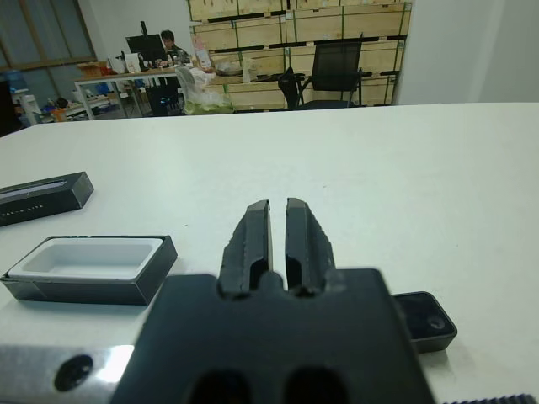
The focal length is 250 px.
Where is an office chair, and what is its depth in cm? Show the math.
Location: (334, 71)
Opposite edges: (280, 77), (361, 74)
Size in the image = sqrt((361 - 280)^2 + (77 - 74)^2) = 81 px
Actual size ≈ 65.9 cm
Depth = focal length * actual size / size in the image = 250 * 65.9 / 81 = 203.4 cm
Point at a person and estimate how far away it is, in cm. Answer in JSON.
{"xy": [169, 40], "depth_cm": 346.3}
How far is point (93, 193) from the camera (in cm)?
31.7
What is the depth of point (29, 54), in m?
3.316
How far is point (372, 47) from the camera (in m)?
2.196
